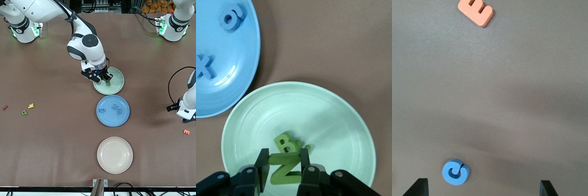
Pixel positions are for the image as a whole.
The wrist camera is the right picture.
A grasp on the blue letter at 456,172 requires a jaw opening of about 3 cm.
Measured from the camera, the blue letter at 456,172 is 23 cm away.
